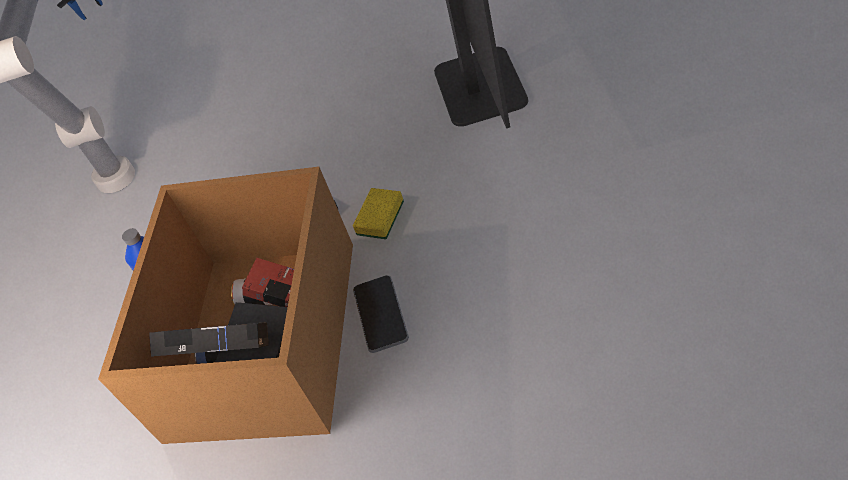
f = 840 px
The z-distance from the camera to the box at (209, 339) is 1.34 meters.
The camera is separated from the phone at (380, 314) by 1.51 meters.
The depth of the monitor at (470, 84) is 1.81 meters.
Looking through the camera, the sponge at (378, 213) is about 1.63 meters away.
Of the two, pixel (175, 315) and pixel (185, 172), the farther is pixel (185, 172).
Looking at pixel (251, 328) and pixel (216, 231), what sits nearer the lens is pixel (251, 328).
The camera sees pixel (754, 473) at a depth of 1.20 meters.
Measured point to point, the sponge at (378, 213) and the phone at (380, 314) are 0.22 meters apart.
